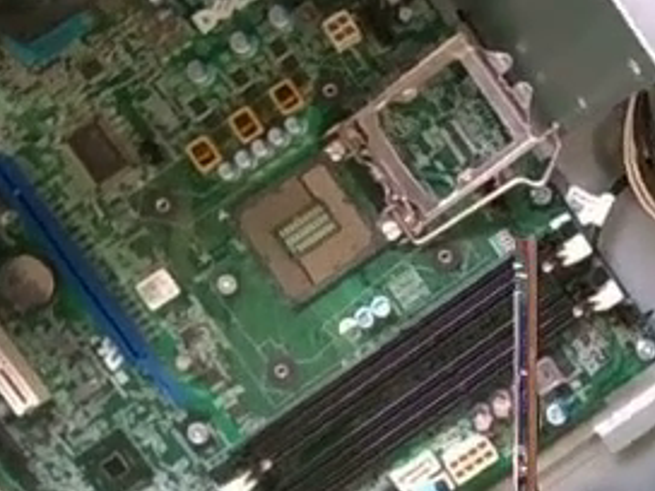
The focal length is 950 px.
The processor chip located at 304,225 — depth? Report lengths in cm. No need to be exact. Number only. 35
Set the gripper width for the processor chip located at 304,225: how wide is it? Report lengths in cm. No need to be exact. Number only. 4
